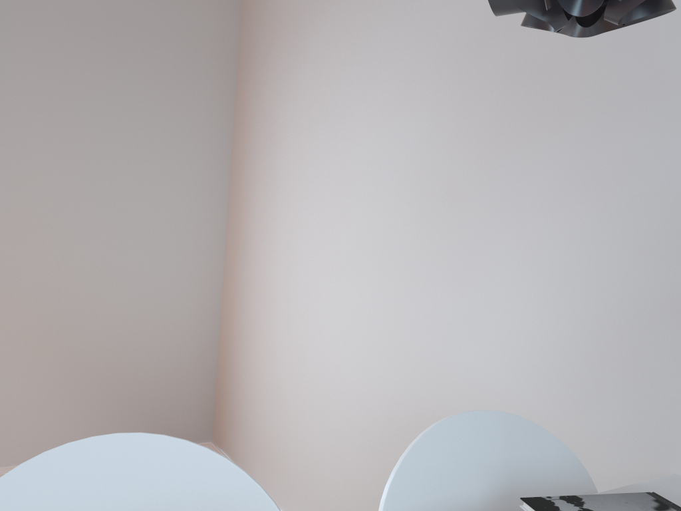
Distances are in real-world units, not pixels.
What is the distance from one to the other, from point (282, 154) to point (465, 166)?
3.54 feet

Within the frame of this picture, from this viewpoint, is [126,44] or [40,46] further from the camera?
[126,44]

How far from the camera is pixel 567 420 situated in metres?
1.21

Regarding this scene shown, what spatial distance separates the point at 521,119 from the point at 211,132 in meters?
1.83

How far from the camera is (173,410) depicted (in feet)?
9.34

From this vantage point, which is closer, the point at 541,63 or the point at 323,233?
the point at 541,63

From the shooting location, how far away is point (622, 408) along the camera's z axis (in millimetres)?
1105

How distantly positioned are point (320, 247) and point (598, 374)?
1136 mm

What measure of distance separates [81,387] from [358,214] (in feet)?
5.15

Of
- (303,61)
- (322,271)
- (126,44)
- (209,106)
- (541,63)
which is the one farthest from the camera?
(209,106)

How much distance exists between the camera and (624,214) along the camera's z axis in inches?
44.2

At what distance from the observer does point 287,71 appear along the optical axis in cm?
242

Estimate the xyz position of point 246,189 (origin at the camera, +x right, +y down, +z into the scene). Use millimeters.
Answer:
(-354, -276, 2731)

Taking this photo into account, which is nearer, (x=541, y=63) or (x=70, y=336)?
(x=541, y=63)

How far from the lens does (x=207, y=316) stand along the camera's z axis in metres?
2.91

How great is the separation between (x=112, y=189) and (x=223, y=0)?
106cm

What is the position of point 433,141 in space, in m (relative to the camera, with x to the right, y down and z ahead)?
(0.30, -0.29, 1.61)

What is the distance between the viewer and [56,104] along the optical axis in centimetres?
251

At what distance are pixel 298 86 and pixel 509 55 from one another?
1095 mm

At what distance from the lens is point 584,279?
3.90 feet

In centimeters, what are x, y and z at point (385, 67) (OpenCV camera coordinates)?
(19, -56, 182)

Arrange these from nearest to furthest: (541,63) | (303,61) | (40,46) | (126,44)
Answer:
(541,63) → (303,61) → (40,46) → (126,44)

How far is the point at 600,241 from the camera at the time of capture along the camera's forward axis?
1.16 m
